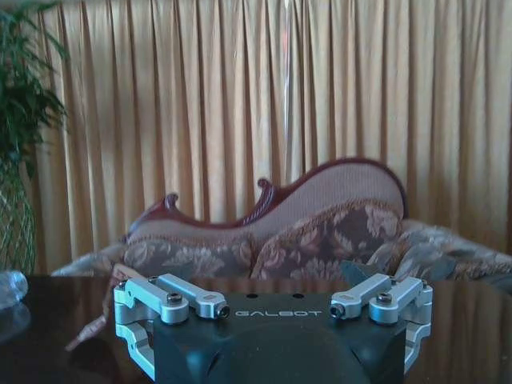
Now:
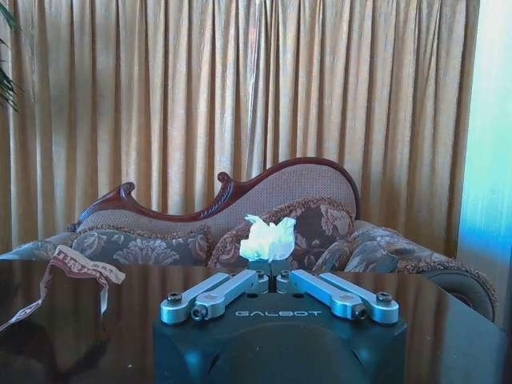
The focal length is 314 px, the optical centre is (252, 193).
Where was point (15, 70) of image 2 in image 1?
[67, 96]
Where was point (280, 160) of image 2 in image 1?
[319, 162]
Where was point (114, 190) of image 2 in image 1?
[159, 201]
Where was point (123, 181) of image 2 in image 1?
[167, 191]
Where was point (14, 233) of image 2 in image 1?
[72, 244]
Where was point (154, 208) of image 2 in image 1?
[198, 217]
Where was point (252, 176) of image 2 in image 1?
[292, 180]
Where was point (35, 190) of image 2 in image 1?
[89, 204]
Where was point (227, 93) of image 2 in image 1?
[262, 98]
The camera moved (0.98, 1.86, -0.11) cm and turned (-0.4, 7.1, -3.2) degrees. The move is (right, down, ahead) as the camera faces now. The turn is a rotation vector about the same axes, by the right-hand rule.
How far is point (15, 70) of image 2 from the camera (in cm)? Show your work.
Same point in image 1: (67, 96)
Lens distortion: small
Corrected for the turn = (67, 96) rotated by (0.4, -7.1, 3.2) degrees = (16, 73)
Shift in y = 73 − 70 = 3 px, too small to triangulate
Depth by eye ≈ 223.6 cm
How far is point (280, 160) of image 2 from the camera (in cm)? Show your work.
Same point in image 1: (319, 162)
Lens distortion: small
Corrected for the turn = (319, 162) rotated by (0.4, -7.1, 3.2) degrees = (281, 163)
Shift in y = 163 − 160 = 3 px, too small to triangulate
Depth by eye ≈ 237.4 cm
